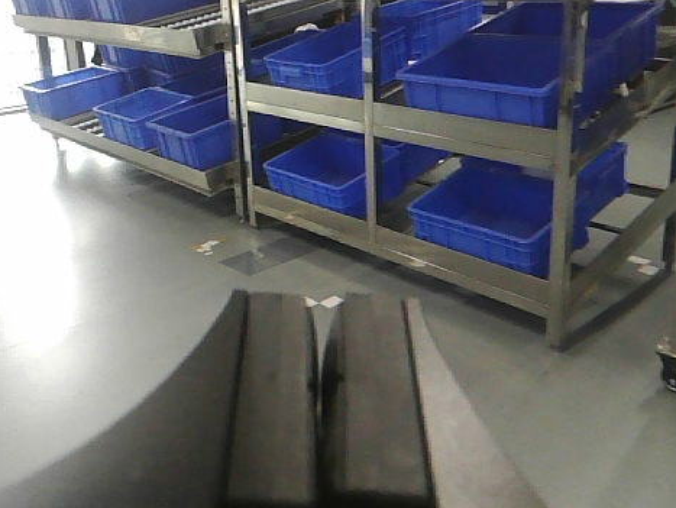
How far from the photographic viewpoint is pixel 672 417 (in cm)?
161.1

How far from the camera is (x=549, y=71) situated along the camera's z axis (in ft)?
6.593

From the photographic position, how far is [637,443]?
5.045 feet

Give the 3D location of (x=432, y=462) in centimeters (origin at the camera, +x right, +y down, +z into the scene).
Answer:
(1.0, 2.1, 7.6)

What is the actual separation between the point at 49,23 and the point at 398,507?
3667mm

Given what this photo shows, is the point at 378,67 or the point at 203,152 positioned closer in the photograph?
the point at 378,67

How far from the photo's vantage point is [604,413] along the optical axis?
5.335 ft

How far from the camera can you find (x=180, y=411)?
8.1cm

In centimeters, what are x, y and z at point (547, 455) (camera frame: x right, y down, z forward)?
(41.9, 40.0, 151.4)

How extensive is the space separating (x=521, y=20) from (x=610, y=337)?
3.316 feet

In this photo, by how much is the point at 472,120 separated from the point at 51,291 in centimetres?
140.0

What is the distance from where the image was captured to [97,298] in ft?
7.211

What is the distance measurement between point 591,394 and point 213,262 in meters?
1.254

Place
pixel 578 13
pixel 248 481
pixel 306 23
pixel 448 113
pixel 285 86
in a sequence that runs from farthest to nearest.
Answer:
pixel 306 23
pixel 285 86
pixel 448 113
pixel 578 13
pixel 248 481

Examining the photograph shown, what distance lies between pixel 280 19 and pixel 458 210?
1.110m

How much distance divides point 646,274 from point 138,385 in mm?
1507

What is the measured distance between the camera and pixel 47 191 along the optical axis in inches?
124.63

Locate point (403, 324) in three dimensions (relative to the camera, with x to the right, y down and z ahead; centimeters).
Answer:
(0.9, 1.0, 10.1)

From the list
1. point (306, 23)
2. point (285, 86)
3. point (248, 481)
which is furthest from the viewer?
point (306, 23)

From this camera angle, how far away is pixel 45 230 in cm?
272.9

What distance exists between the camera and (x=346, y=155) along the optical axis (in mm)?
2635

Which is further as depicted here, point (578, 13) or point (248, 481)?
point (578, 13)

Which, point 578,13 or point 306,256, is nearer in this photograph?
point 578,13
